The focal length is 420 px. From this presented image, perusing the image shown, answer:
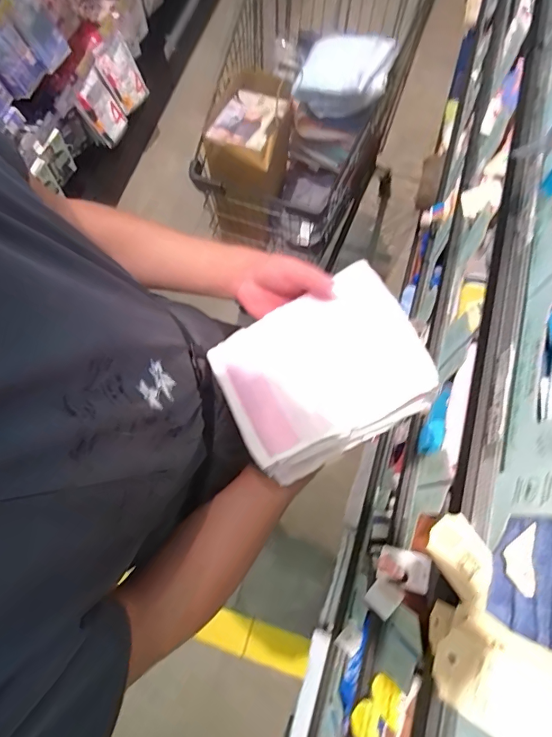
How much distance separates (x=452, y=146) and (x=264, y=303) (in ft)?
3.33

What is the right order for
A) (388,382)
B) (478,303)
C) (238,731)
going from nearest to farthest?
(388,382), (478,303), (238,731)

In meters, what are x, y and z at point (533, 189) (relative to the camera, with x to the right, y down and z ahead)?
(0.292, -0.203, 0.477)

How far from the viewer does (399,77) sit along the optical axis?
3.579 ft

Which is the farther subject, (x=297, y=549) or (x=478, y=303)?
(x=297, y=549)

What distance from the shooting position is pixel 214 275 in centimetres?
48.7

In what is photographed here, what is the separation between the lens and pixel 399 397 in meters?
0.40

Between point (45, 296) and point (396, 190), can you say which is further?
point (396, 190)

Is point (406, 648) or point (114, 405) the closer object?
point (114, 405)

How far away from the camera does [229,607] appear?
126.2 centimetres

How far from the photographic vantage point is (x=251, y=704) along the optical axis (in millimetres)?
1156

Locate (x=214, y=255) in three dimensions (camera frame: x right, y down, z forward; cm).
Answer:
(-7.1, -12.9, 48.0)

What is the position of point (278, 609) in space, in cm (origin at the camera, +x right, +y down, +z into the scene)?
(0.9, 71.4, 124.3)

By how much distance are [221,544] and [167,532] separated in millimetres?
52

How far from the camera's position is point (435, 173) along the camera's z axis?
1436 millimetres

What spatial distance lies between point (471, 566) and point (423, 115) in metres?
2.17

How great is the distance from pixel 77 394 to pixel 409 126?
223.4 centimetres

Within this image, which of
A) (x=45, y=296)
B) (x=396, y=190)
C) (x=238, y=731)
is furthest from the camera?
(x=396, y=190)

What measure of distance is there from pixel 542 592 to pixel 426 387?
0.18 m

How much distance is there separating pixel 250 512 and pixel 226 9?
7.639 feet

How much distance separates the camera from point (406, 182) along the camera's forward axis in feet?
5.64

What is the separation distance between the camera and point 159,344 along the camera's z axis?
1.247ft

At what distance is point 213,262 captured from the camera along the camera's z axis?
0.48 m
